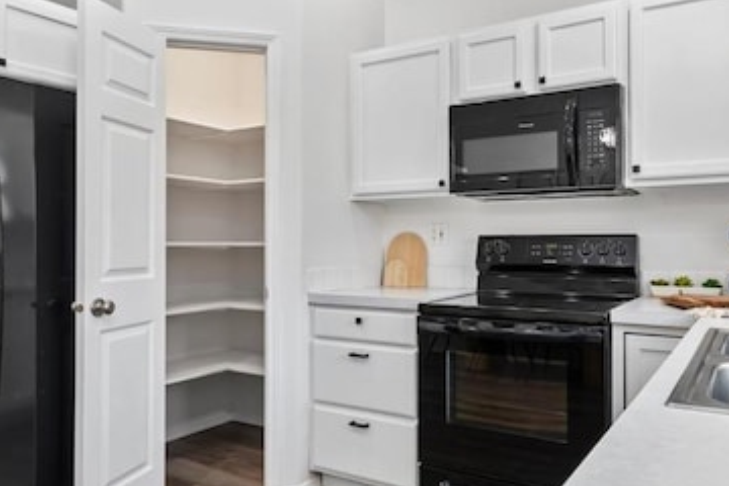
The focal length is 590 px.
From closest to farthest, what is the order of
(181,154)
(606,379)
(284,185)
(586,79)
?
1. (606,379)
2. (586,79)
3. (284,185)
4. (181,154)

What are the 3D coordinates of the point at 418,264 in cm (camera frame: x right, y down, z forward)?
(29, 11, 300)

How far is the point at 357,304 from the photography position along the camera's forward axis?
256 cm

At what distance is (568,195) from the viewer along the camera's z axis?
8.27 ft

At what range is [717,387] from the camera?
1.06 metres

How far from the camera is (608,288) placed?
7.86ft

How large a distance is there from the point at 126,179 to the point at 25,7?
0.68m

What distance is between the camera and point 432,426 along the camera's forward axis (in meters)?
2.30

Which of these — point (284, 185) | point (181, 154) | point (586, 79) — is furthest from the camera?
point (181, 154)

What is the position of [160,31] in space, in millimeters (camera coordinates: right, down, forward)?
(-849, -903, 2603)

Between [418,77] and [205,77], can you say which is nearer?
[418,77]

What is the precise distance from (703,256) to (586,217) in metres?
0.51

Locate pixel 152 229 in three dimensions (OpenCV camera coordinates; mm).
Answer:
(-825, -54, 2456)

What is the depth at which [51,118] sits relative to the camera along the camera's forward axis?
224 centimetres

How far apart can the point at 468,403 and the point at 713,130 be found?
1353 millimetres

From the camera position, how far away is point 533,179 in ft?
7.63

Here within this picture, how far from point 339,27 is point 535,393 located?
1942 millimetres

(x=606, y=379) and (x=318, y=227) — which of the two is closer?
(x=606, y=379)

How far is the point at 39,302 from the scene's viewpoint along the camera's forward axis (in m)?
2.21

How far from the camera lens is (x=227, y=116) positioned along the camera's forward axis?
12.2 feet

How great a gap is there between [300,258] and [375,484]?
1032 millimetres

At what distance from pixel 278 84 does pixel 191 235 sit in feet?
4.39

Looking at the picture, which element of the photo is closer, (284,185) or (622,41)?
(622,41)
